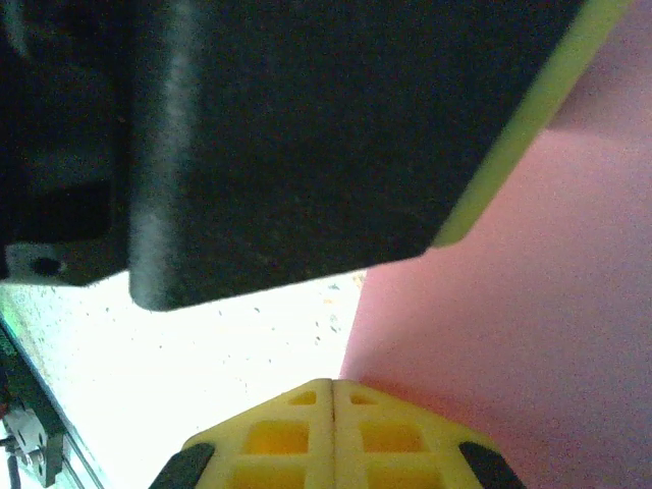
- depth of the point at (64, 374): 25.1 centimeters
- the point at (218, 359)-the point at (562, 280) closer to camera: the point at (562, 280)
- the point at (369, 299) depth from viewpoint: 9.9 centimeters
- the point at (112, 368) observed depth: 20.3 centimeters
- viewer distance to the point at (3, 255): 4.0 centimeters
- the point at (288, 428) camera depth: 7.2 centimeters
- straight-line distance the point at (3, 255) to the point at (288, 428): 5.2 centimeters
